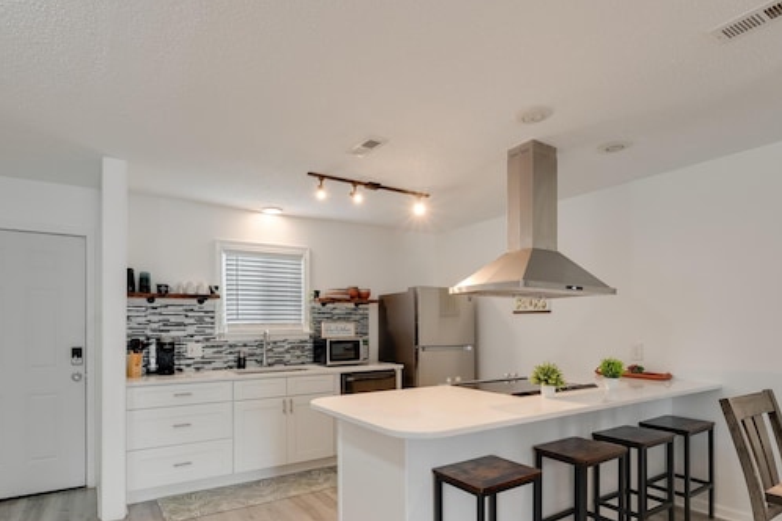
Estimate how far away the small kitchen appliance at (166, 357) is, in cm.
385.4
